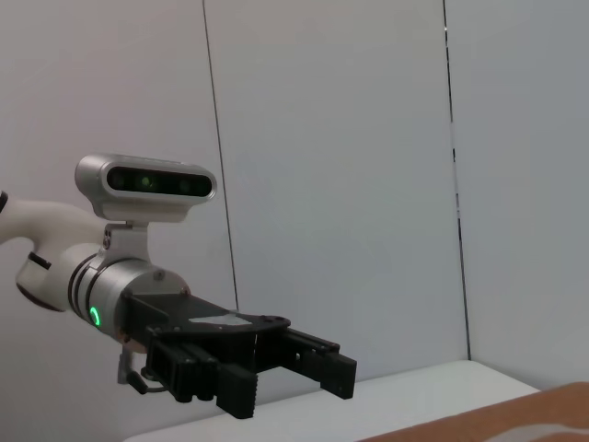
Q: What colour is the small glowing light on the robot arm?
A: Bright green
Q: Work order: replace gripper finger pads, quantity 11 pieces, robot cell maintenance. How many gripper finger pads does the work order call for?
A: The work order calls for 11 pieces.
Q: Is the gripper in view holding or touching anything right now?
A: No, its jaws are open and nothing is between them.
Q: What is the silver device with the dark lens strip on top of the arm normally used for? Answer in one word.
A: Seeing
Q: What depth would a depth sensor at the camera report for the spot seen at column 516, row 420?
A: 580 millimetres.
